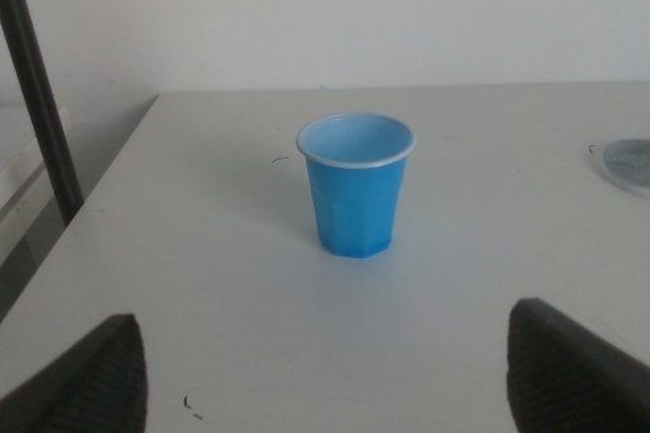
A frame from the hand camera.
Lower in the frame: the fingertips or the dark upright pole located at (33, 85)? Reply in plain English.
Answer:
The fingertips are lower in the frame.
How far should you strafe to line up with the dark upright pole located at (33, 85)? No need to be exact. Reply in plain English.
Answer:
It comes to 8 inches to the left.
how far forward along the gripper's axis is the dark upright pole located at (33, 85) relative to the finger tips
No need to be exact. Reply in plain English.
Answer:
Still 13 inches.
